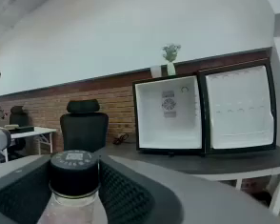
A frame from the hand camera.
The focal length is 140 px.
Taking the black screw cap @ (73, 171) as the closer one, how much farther is the black office chair @ (84, 122)?
1.36 meters

Give me the direct distance from the spot at pixel (83, 32) to the spot at pixel (172, 52).
1.24 meters

Which one's further back, the spot at pixel (172, 52) or the spot at pixel (50, 80)?
the spot at pixel (50, 80)

Please give distance of the black screw cap @ (73, 171) from the black office chair @ (84, 122).
1.46 meters

At what distance from the camera does the spot at pixel (1, 53) appear?
2.18 meters

